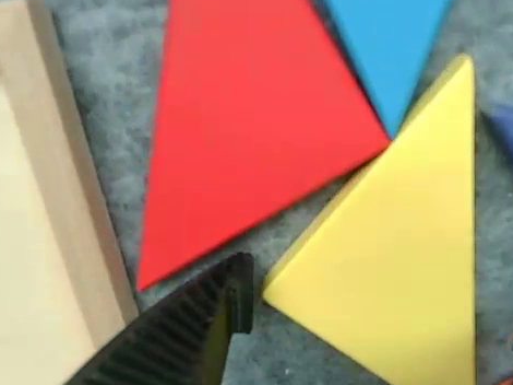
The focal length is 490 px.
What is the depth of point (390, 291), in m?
0.113
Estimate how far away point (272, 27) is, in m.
0.094
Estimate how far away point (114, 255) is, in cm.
11.9
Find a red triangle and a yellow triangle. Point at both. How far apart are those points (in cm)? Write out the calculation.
Red triangle: at (265, 117), depth ≈ 10.0 cm
Yellow triangle: at (377, 276), depth ≈ 11.1 cm
Gap across the image ≈ 4.2 cm
Depth gap = 11.1 − 10.0 = 1.1 cm
Straight-line distance = √(gap across the image² + depth gap²) = √(4.2² + 1.1²) = 4.3 cm
